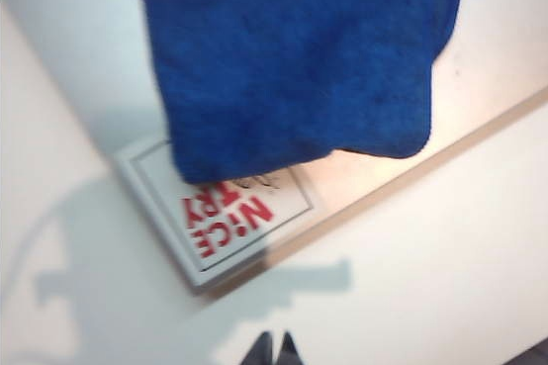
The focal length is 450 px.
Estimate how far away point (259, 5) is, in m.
0.240
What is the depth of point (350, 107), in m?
0.227
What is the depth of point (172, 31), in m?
0.237
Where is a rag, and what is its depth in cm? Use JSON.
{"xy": [293, 42], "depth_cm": 23.6}
